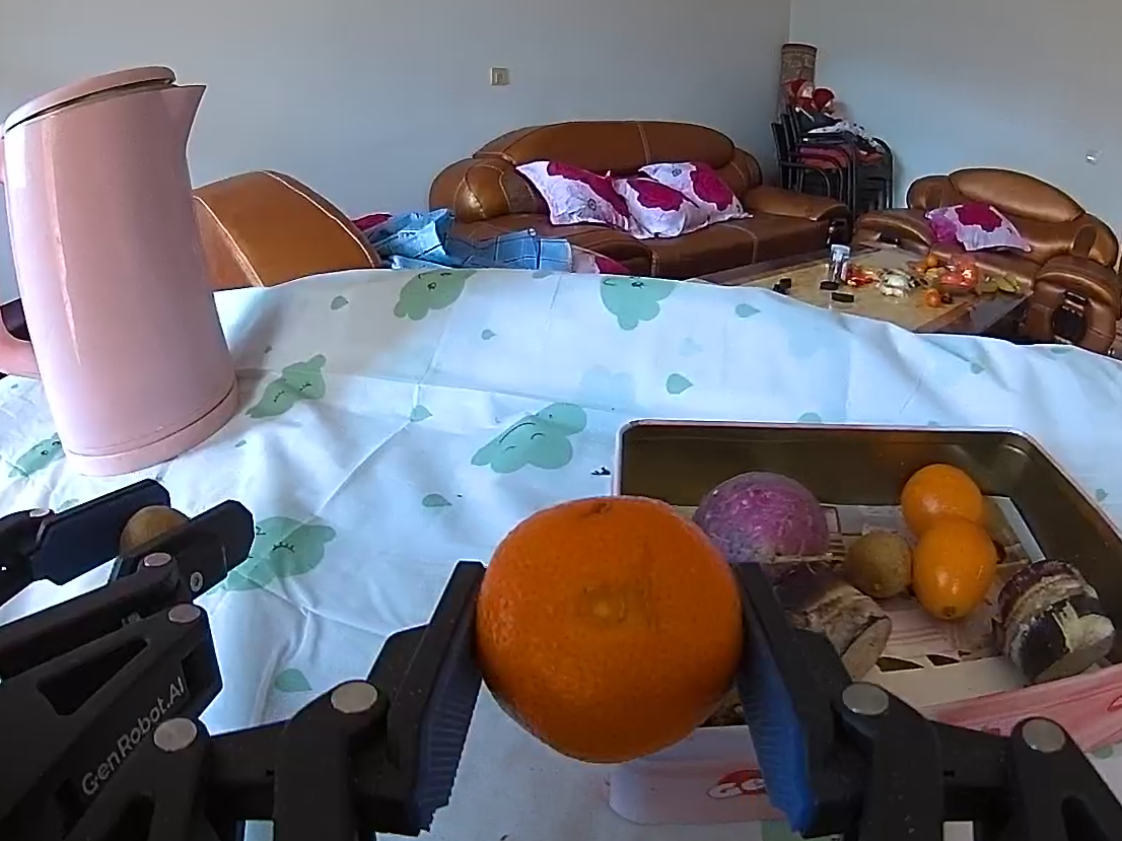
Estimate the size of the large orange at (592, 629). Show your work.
Actual size ≈ 4.2 cm
Edge pixels: (476, 629), (741, 629)
Size in the image = 741 - 476 = 265 px
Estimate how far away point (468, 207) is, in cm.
242.5
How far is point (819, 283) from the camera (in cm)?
178.1
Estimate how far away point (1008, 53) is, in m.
2.871
